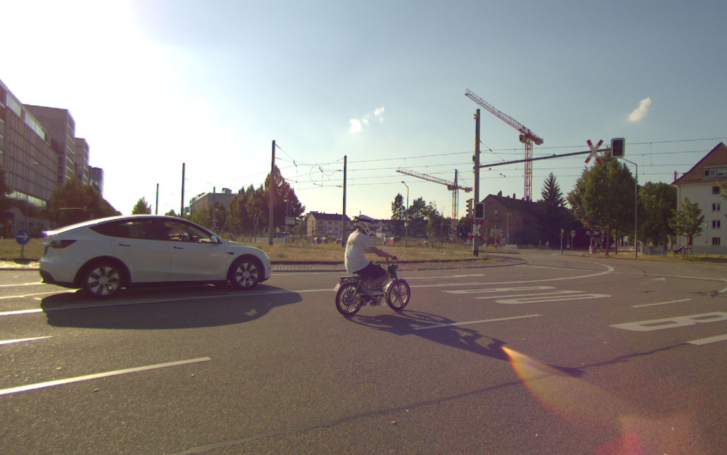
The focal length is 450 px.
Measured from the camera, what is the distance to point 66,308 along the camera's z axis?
809 centimetres

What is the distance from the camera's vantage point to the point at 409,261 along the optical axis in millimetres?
19627

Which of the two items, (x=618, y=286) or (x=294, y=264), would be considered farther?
(x=294, y=264)

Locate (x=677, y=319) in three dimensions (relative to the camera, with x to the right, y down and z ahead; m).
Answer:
(5.62, 1.59, 8.18)

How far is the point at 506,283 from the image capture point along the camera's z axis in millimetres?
13089

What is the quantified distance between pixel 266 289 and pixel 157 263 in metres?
2.39

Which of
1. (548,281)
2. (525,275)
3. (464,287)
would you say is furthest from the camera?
(525,275)

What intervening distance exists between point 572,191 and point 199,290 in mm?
52091

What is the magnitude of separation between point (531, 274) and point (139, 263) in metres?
12.7

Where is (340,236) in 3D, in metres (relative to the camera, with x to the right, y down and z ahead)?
(-0.37, 0.15, 7.37)

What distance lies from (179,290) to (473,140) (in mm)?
21463

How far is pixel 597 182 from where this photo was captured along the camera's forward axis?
51.2 metres

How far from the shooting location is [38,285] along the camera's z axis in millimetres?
7969

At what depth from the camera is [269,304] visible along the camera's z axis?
27.8 ft

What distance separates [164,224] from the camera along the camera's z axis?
31.1 feet

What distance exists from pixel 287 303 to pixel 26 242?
15.3ft

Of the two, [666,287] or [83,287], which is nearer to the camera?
[83,287]

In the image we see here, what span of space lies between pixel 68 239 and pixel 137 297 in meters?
1.60

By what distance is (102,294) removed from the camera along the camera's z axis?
9.13 meters

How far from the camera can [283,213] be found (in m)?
77.3

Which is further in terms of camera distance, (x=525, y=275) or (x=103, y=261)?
(x=525, y=275)

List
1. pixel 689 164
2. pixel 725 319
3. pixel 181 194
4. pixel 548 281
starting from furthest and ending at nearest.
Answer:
pixel 689 164, pixel 181 194, pixel 548 281, pixel 725 319

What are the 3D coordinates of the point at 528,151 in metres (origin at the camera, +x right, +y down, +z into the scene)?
(9.53, -4.20, 26.16)
